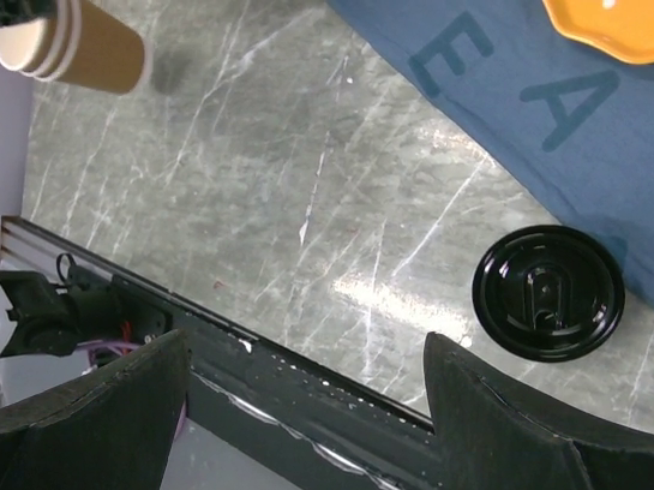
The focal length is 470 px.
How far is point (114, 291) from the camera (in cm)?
58.9
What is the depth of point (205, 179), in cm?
50.9
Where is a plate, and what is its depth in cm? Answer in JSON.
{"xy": [636, 30], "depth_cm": 29.5}
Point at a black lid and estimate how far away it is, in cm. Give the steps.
Pixel: (547, 287)
Edges: (549, 226), (549, 362)
Size in pixels = 362 - 226 = 136 px
True size ≈ 8.9 cm
Distance from the camera = focal length × true size / size in pixels = 470 × 8.9 / 136 = 30.8 cm
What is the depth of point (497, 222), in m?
0.358
